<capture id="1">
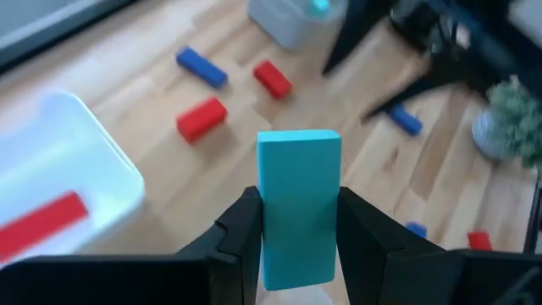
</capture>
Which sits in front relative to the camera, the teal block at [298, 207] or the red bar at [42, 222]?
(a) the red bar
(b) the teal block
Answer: b
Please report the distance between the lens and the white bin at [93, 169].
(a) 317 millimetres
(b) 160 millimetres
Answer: a
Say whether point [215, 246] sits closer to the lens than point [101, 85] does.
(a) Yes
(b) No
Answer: a
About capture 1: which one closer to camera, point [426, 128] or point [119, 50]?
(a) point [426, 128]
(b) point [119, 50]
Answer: b
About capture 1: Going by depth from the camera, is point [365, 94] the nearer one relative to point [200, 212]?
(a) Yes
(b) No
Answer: b
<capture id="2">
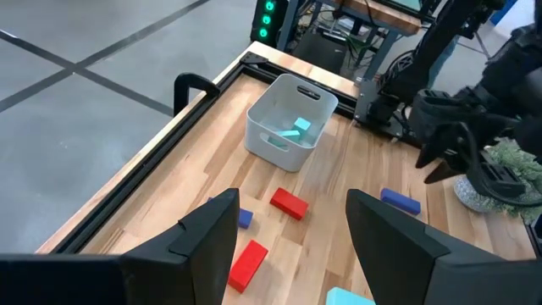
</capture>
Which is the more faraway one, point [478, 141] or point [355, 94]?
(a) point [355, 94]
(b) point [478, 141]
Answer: a
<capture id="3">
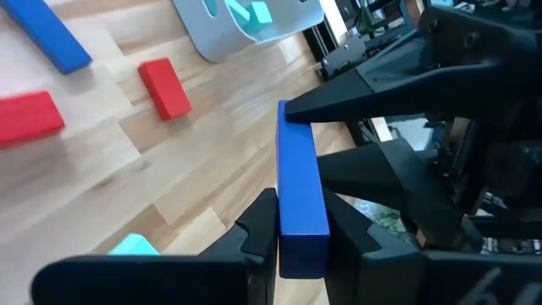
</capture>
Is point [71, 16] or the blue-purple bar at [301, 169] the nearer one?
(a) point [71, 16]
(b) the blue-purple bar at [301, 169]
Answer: b
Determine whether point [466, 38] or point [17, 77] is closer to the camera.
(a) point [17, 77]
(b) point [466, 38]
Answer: b
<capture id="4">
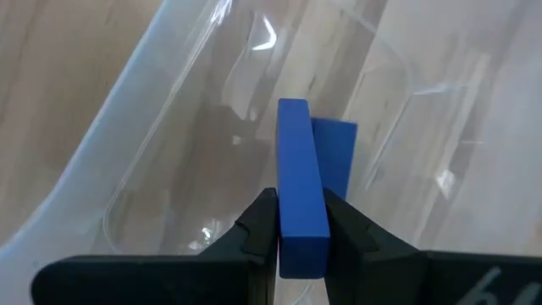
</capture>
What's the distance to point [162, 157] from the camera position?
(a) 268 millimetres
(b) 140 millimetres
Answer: b
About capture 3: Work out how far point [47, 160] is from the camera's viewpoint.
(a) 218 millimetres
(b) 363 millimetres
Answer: a
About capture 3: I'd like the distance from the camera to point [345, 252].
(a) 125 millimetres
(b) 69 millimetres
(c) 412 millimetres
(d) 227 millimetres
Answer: b
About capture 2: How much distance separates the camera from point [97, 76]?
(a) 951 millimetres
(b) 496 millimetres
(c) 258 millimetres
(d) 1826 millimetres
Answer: d
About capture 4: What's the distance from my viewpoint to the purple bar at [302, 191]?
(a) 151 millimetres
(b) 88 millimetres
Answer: b
